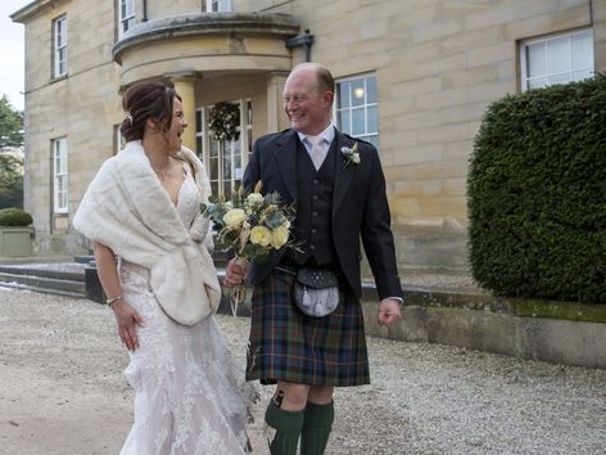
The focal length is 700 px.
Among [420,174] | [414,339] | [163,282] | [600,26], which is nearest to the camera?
[163,282]

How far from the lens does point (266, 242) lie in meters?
2.66

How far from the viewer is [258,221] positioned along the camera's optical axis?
2.69 m

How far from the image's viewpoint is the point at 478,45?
1122 cm

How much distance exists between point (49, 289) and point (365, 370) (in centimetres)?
1164

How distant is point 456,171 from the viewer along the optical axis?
1137 centimetres

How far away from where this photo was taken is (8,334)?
334 inches

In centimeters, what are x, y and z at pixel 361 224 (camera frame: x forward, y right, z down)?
(306, 26, -1)

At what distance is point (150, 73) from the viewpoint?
1397cm

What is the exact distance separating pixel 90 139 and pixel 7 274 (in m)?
5.72

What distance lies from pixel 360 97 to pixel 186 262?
10.6 metres

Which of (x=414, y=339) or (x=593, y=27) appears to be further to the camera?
(x=593, y=27)

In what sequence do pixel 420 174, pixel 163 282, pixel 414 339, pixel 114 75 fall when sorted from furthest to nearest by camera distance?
pixel 114 75
pixel 420 174
pixel 414 339
pixel 163 282

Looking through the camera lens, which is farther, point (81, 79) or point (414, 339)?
point (81, 79)

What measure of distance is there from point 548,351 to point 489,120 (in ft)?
7.25

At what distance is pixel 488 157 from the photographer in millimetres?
6611

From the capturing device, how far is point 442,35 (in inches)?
459

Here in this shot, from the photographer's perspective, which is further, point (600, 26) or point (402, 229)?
point (402, 229)

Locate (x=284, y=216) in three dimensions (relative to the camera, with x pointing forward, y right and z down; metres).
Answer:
(2.70, -0.07, -0.04)

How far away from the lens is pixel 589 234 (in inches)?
230

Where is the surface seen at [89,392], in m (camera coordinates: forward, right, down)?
(5.40, -1.66, 1.28)

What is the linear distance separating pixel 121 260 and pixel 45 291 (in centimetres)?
1146

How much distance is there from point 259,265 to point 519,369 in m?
3.83
